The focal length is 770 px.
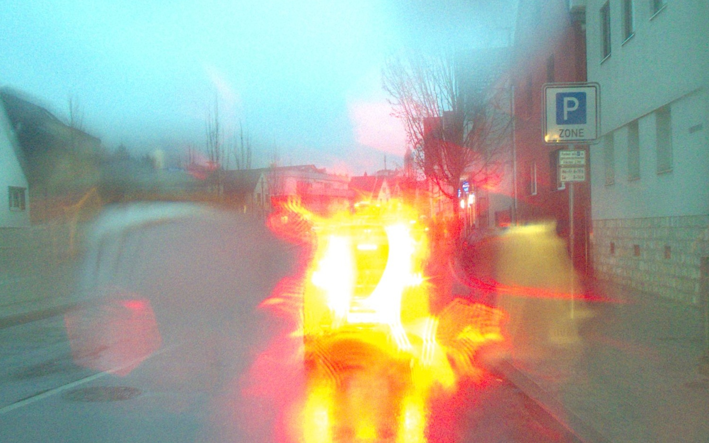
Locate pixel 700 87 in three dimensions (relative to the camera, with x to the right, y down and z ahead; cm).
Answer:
(559, -206, 1235)

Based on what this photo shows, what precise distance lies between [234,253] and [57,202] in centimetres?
2745

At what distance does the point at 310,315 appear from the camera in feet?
31.8

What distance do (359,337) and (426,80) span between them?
11.6m

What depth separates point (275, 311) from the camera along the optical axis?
14317 millimetres

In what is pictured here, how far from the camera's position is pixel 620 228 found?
57.3 feet

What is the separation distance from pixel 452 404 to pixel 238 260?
25.8 metres

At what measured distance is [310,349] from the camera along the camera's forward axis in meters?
9.65

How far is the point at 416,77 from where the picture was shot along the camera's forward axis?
61.8 ft

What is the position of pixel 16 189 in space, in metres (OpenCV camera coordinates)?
(-19.28, -1.76, 44.11)

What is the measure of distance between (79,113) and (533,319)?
22947 millimetres

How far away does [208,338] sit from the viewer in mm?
10988

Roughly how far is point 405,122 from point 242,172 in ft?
72.4

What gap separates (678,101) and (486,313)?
491 centimetres

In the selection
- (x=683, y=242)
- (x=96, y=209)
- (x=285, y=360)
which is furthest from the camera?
(x=96, y=209)

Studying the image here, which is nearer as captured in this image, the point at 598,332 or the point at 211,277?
the point at 598,332

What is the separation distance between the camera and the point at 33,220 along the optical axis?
178 feet

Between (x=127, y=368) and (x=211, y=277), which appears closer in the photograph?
(x=127, y=368)

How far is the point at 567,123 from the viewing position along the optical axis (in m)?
12.0

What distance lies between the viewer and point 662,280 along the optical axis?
14.6m

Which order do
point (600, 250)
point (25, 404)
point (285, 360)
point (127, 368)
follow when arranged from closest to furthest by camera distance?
point (25, 404), point (127, 368), point (285, 360), point (600, 250)

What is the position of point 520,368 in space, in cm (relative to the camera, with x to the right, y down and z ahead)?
(183, 155, 843)
